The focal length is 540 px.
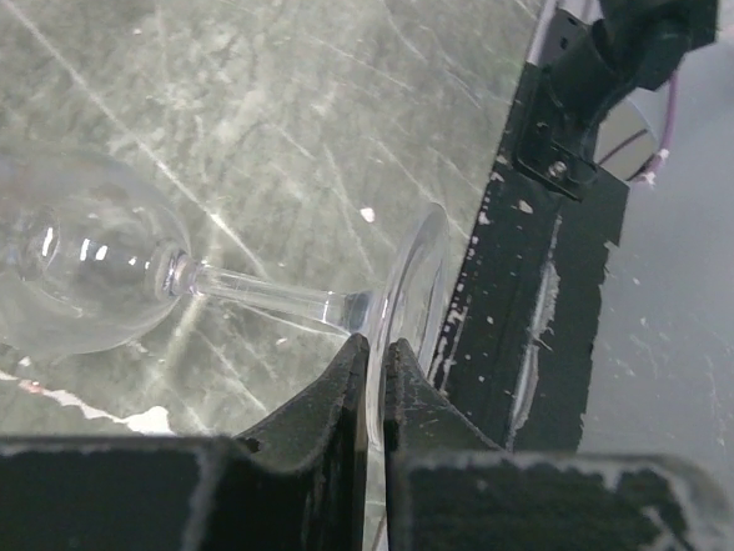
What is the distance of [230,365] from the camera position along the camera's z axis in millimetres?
292

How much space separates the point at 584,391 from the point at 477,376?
3.29 inches

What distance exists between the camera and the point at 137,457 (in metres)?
0.035

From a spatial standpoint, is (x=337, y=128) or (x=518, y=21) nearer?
(x=337, y=128)

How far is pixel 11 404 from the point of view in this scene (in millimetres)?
253

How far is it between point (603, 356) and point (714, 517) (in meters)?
0.378

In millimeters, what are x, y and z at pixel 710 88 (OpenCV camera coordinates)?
(371, -202, 555)

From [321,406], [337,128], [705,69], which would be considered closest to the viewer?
[321,406]

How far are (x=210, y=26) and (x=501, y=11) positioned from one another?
260mm

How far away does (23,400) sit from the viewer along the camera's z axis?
25.5cm

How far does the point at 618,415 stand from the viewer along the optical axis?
1.188ft

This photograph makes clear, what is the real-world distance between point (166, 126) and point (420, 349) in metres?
0.200

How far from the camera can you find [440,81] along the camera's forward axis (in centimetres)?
41.8

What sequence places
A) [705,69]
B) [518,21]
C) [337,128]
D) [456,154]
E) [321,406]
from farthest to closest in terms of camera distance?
[705,69], [518,21], [456,154], [337,128], [321,406]

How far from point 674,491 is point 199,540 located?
1.15 inches

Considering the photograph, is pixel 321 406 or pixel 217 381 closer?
pixel 321 406

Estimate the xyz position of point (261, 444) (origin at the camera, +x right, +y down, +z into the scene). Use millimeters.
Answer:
(-15, 24, 78)

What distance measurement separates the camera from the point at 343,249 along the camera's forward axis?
13.33 inches

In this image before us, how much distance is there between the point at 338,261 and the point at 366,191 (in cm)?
5.6

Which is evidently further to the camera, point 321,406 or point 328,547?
point 321,406

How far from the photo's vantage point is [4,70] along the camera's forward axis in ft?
1.006

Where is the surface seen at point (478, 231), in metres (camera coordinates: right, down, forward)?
(0.080, -0.031, 0.379)

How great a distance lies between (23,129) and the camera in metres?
0.298
